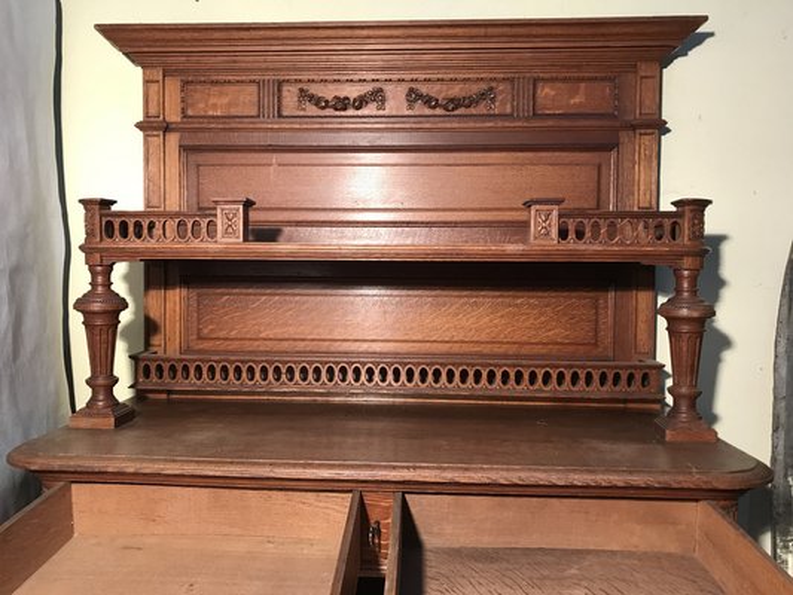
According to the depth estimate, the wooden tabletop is 5 feet from the camera.
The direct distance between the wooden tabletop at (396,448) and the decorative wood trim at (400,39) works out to 3 feet.
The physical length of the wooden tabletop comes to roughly 5 feet.
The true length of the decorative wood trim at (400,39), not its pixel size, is 4 feet.
